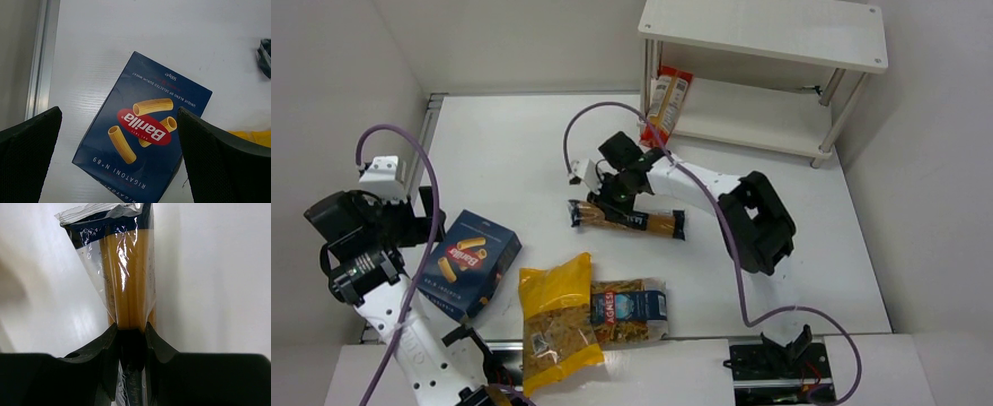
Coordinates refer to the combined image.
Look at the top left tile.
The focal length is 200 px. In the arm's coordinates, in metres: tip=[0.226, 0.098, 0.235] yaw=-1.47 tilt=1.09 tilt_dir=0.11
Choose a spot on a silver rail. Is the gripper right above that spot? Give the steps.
Silver rail: pixel (44, 40)
Where the gripper would land: (123, 119)
Offset right in the picture ≈ -0.165 m
Offset up in the picture ≈ 0.161 m
Picture right, in the arm's axes = (cos(yaw), sin(yaw)) = (cos(-1.47), sin(-1.47)) = (0.101, -0.995)
Picture up, in the arm's axes = (-sin(yaw), cos(yaw)) = (0.995, 0.101)
Move = offset right × picture right + offset up × picture up = -0.165 × (0.101, -0.995) + 0.161 × (0.995, 0.101) = (0.144, 0.180) m
New position = tip + move = (0.226, 0.098) + (0.144, 0.180) = (0.370, 0.278) m
Distance to move = √(0.144² + 0.180²) = 0.231 m
Lined up (within 0.02 m)? 0.231 ≥ 0.02, so no
